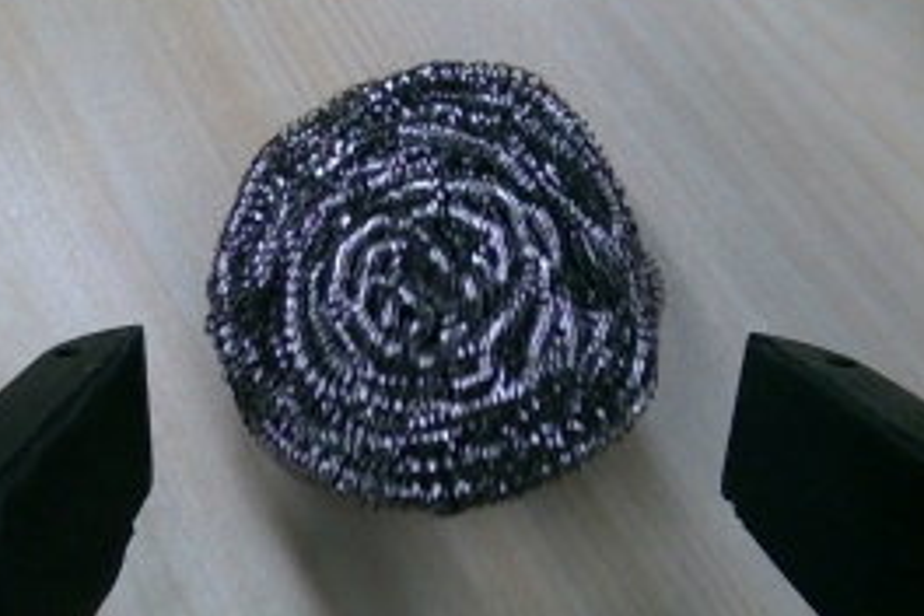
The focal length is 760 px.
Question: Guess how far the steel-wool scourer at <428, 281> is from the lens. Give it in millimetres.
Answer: 91 millimetres.

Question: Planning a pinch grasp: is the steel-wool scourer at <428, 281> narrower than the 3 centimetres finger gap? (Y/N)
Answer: N.

